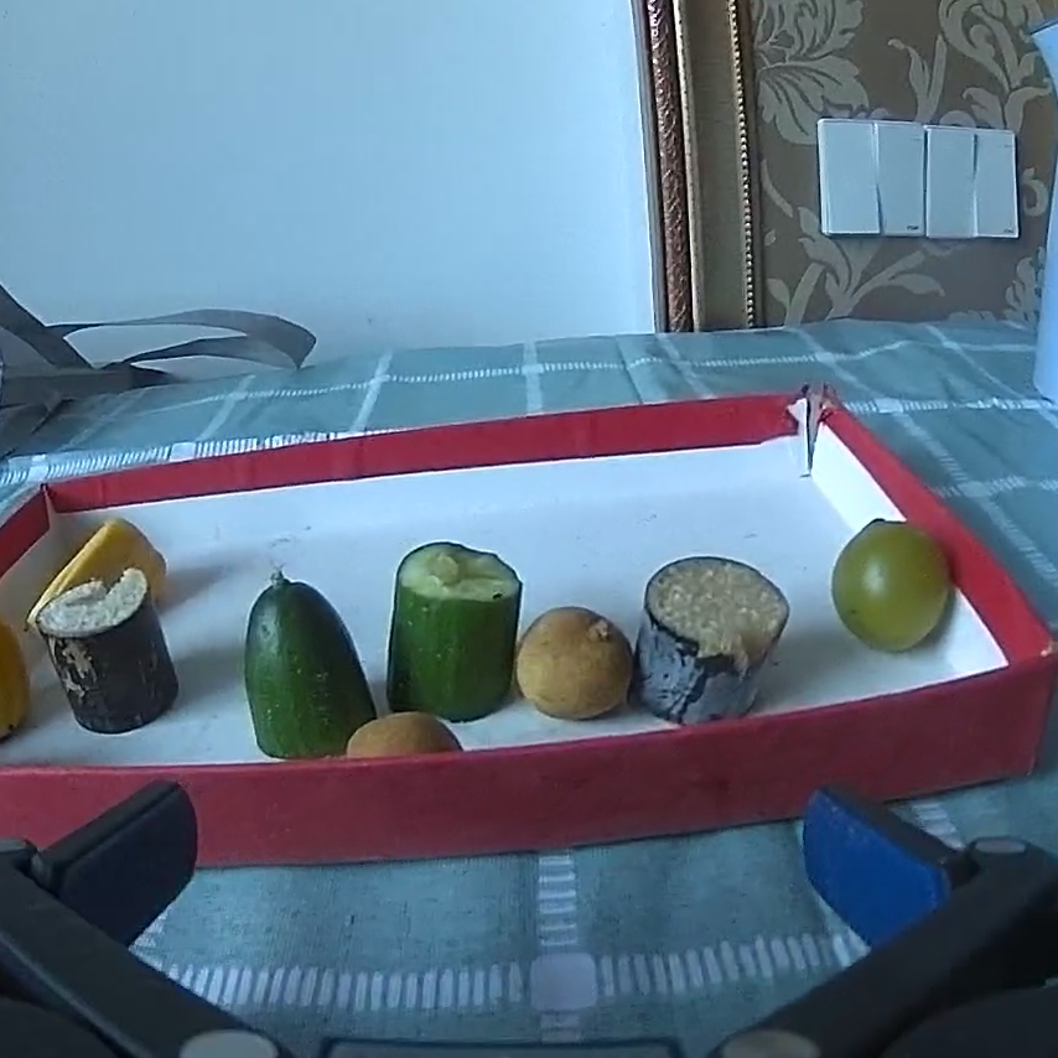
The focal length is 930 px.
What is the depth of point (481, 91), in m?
0.660
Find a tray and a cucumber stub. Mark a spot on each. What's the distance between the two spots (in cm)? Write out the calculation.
Tray: at (597, 496), depth ≈ 34.7 cm
Cucumber stub: at (454, 629), depth ≈ 23.2 cm
Offset in the image plane ≈ 6.4 cm
Depth offset = 34.7 - 23.2 = 11.5 cm
Total distance = √(offset in the image plane² + depth offset²) = √(6.4² + 11.5²) = 13.2 cm
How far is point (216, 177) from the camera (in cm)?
69.2
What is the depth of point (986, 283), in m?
0.651
